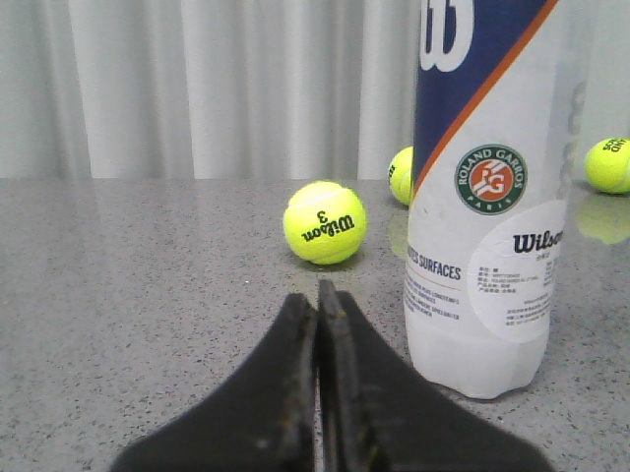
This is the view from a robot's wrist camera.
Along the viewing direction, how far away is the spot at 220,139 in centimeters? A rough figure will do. Roughly 66 cm
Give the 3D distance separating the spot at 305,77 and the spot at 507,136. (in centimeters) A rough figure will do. Roughly 46 cm
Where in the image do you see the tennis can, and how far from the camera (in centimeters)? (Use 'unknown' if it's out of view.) 487,197, 21 cm
